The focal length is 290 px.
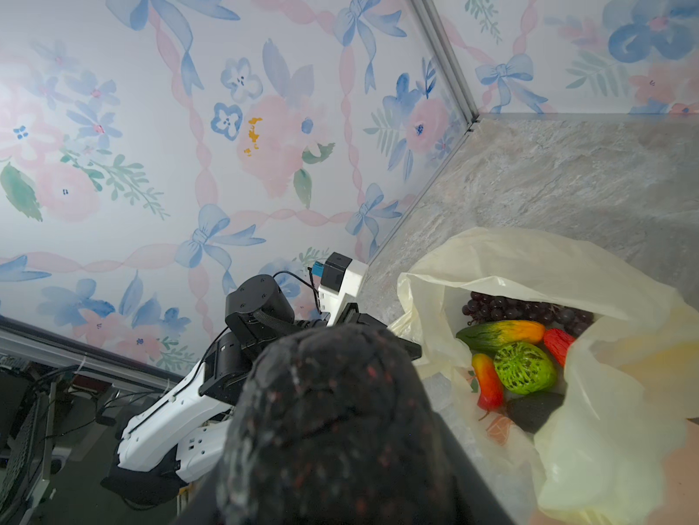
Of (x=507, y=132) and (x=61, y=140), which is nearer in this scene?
(x=61, y=140)

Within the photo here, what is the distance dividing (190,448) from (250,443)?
504mm

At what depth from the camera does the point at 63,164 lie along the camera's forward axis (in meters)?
0.47

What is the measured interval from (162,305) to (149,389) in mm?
192

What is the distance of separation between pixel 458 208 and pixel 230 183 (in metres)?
0.51

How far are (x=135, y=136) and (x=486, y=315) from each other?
679 millimetres

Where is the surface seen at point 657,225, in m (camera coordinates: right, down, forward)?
(0.455, -0.050, 0.441)

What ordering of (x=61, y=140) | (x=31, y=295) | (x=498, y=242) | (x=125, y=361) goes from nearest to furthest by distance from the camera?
(x=498, y=242) → (x=61, y=140) → (x=31, y=295) → (x=125, y=361)

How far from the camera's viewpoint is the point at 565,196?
54.7cm

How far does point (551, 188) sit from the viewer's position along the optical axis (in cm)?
57.2

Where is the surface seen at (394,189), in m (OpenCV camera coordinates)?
(0.125, -0.193, 0.830)

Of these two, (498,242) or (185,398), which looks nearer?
(498,242)

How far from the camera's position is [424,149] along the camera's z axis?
0.83m

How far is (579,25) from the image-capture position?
1.664 ft

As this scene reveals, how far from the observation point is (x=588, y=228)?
0.50 m

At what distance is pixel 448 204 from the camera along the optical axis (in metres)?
0.72

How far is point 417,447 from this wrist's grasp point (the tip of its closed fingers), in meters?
0.04

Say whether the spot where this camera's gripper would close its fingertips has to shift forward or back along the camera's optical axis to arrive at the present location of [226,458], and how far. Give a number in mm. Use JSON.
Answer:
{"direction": "back", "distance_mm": 31}

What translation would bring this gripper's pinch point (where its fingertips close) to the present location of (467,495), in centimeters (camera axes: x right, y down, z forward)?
(2.6, -0.4, -3.2)

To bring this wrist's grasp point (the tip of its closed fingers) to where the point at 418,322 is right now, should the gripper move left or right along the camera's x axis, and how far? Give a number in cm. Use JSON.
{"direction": "right", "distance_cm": 8.6}

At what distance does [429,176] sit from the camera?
871mm

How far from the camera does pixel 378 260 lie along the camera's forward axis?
30.74 inches

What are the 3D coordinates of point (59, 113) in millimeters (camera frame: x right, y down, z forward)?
(-450, -216, 446)

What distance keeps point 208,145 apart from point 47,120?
0.23 meters

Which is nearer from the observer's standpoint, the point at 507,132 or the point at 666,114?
the point at 666,114

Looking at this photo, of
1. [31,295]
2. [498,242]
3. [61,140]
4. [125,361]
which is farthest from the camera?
[125,361]

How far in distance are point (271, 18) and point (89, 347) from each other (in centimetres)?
71.0
